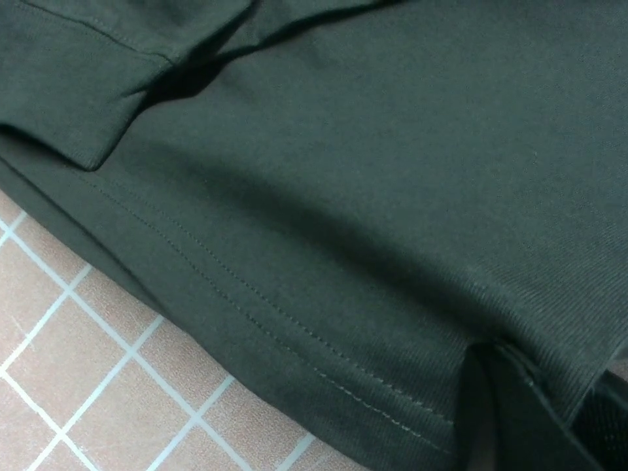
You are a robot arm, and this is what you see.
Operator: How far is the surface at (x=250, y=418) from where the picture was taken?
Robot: 0.241 m
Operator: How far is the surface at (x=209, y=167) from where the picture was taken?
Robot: 0.219 m
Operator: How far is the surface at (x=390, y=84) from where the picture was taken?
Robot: 0.225 m
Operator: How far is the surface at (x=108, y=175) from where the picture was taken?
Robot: 0.236 m
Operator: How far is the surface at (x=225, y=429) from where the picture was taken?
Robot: 0.242 m
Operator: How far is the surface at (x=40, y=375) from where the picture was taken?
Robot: 0.256 m
